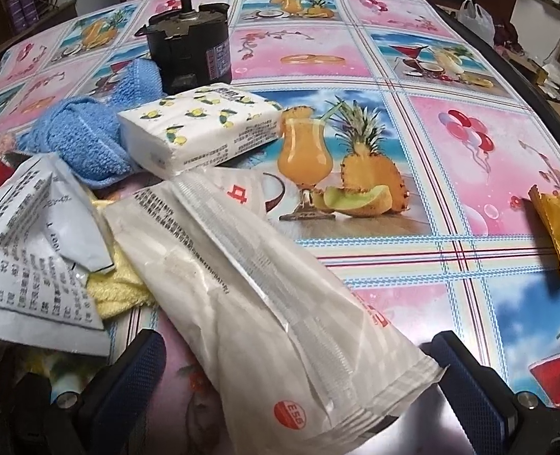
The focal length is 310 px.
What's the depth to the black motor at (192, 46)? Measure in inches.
6.7 in
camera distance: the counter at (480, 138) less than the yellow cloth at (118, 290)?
no
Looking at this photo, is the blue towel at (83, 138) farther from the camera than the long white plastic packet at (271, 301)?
yes
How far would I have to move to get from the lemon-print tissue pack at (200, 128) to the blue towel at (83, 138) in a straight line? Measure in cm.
6.2 cm
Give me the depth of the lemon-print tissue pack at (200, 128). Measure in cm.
13.5 cm
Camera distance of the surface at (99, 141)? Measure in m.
0.135 m
